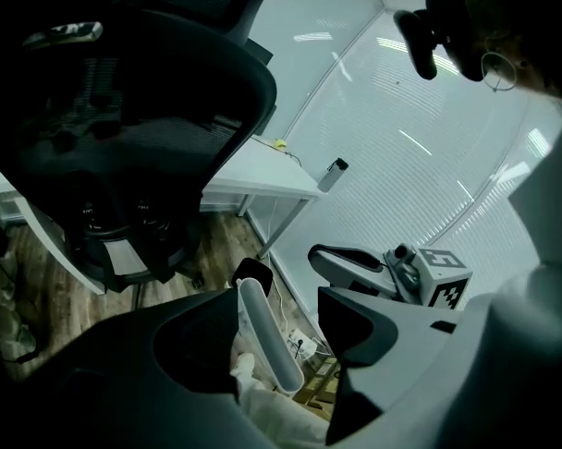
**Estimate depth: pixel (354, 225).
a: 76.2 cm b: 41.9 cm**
a

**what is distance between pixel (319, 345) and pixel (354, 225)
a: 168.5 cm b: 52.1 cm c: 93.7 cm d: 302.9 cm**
c

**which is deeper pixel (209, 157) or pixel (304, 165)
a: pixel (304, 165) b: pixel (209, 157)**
a

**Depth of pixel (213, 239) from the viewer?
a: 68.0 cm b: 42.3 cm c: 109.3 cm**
c

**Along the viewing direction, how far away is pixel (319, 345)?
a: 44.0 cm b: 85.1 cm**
b

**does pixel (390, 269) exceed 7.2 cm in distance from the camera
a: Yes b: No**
a

